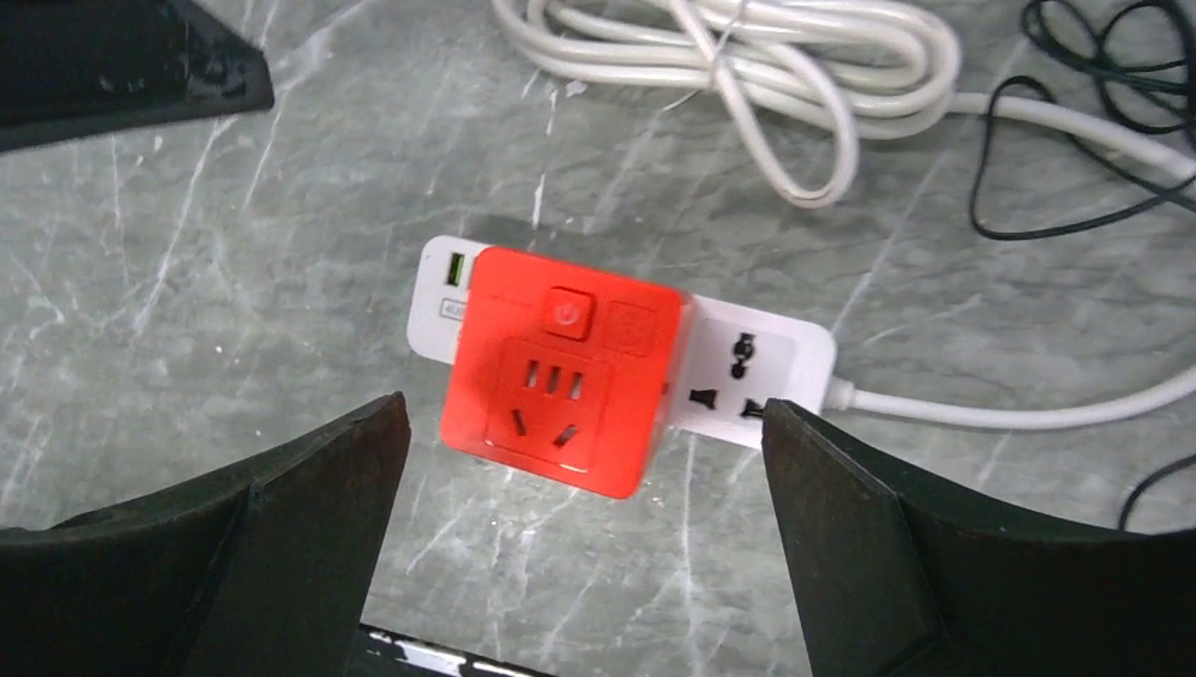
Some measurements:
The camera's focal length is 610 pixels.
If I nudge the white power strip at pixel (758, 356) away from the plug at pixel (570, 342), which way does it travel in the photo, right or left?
right
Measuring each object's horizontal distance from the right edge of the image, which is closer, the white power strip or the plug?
the white power strip
